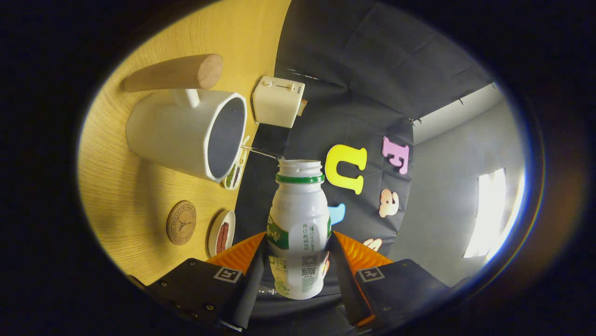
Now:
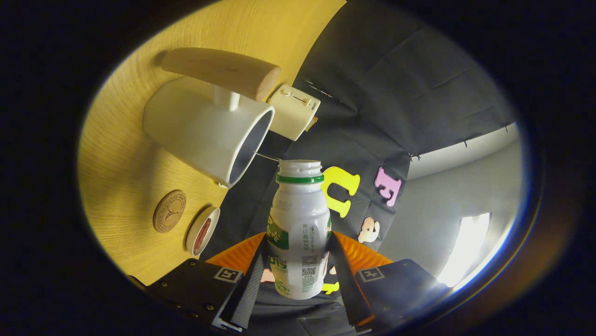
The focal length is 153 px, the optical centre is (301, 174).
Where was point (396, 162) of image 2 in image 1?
[399, 128]
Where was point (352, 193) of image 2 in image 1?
[362, 167]
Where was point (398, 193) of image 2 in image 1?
[409, 160]
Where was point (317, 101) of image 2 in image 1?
[301, 85]
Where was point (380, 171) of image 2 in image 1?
[384, 140]
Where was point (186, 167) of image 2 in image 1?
[184, 177]
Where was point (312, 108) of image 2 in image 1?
[298, 92]
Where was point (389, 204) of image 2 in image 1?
[402, 172]
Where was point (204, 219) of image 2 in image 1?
[220, 224]
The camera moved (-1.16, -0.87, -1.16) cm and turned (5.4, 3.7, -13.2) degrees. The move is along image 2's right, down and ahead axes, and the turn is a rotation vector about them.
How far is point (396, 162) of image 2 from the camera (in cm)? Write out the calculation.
In image 1: (399, 128)
Lens distortion: too large to triangulate
Depth by eye ≈ 108.0 cm
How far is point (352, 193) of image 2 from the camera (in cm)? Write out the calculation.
In image 1: (362, 167)
Lens distortion: small
Without the rotation = (362, 167) rotated by (-5.4, -3.7, 13.2) degrees = (349, 194)
Disparity in x = 349 - 352 = -3 px, too small to triangulate
Depth by eye ≈ 93.3 cm
